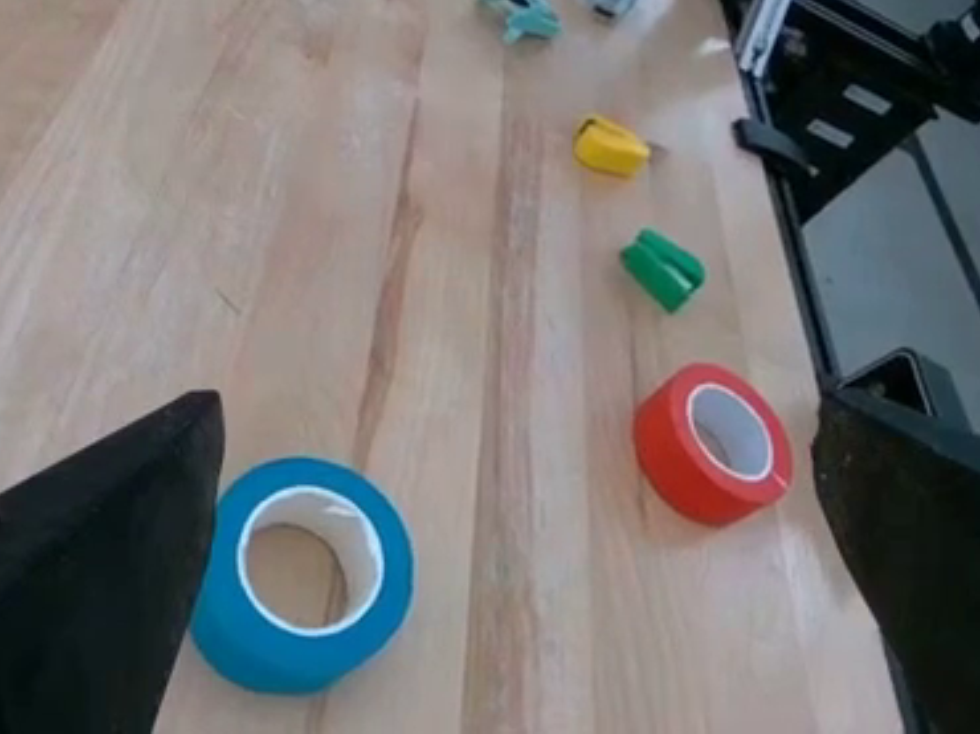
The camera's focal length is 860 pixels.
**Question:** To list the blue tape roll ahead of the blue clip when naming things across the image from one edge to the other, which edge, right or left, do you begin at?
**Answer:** left

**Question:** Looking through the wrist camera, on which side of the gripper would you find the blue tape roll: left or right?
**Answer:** left

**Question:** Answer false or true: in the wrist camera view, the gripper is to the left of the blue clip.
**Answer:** true

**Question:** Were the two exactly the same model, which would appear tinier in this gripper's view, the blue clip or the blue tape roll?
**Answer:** the blue clip

